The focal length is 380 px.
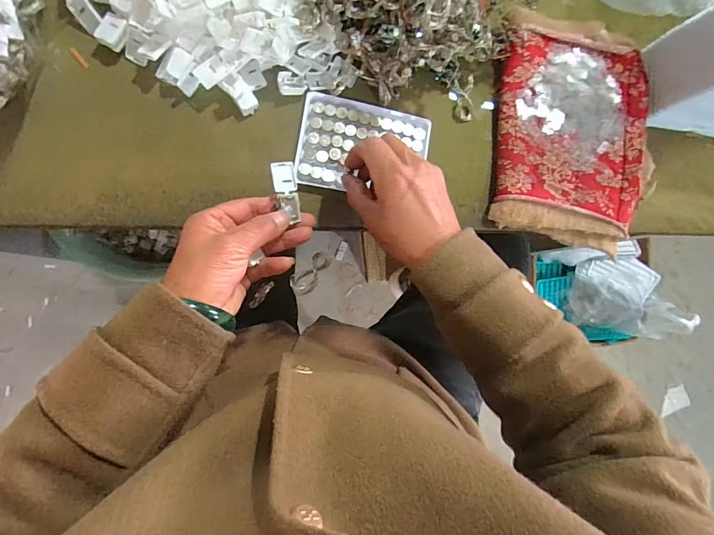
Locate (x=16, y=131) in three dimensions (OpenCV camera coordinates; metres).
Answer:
(-0.297, -0.119, 0.334)

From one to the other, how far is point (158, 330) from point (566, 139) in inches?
16.75

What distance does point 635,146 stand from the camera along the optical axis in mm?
409

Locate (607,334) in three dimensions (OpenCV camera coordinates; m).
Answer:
(0.580, 0.156, 0.886)

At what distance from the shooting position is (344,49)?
37.2 cm

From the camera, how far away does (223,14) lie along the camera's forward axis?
341 mm

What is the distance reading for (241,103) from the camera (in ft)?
1.173

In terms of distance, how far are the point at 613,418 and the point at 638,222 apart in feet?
0.999

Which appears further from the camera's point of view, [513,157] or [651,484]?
[513,157]

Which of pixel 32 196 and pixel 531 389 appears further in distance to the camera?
pixel 32 196

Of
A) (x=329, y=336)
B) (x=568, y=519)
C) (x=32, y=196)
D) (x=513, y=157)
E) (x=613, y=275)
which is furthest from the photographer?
(x=613, y=275)

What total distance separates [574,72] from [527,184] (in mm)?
138

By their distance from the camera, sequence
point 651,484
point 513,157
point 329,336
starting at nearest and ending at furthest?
1. point 651,484
2. point 513,157
3. point 329,336

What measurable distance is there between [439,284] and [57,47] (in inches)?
15.36

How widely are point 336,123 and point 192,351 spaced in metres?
0.245

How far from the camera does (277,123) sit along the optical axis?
0.371 m

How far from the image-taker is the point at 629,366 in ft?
3.856

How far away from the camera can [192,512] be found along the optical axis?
195mm

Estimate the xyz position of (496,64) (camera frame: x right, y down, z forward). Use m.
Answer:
(0.152, -0.221, 0.416)

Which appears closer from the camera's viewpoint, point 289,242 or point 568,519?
point 568,519

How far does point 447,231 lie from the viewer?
11.89 inches

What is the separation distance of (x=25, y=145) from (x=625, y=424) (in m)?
0.534

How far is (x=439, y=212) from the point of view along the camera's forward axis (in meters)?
0.303
